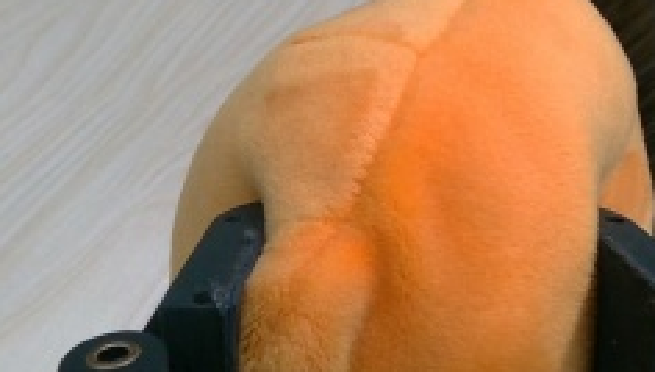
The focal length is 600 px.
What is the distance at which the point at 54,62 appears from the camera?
1.055 ft

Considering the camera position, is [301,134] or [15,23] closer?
[301,134]

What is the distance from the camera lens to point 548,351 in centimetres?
7.8

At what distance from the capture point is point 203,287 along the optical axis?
0.077m

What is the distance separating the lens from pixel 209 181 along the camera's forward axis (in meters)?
0.116

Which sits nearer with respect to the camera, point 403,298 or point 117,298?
point 403,298

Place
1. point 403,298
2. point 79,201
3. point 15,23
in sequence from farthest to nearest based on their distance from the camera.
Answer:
point 15,23 → point 79,201 → point 403,298

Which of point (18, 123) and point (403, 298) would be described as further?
point (18, 123)

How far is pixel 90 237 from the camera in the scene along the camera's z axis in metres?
0.238

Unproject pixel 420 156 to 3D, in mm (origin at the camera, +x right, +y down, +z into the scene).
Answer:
(13, -4, 82)

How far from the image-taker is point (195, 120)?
0.972 feet

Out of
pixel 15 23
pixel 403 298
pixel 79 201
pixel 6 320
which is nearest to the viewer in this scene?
pixel 403 298

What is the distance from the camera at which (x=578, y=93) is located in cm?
8.6

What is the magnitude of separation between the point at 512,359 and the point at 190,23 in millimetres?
328

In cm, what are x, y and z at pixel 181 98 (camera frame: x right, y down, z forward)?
(-7.2, -4.3, 30.8)

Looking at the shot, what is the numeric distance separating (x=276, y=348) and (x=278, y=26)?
0.319m

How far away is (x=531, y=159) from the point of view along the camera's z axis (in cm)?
8.0

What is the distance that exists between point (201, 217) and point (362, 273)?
5.2 cm

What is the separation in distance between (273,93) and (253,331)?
0.126ft

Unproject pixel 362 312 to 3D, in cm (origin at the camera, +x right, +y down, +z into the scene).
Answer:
(0.5, 1.6, 7.7)

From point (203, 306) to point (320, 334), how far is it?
0.015 meters

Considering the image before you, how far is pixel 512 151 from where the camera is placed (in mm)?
80

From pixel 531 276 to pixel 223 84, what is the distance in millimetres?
264
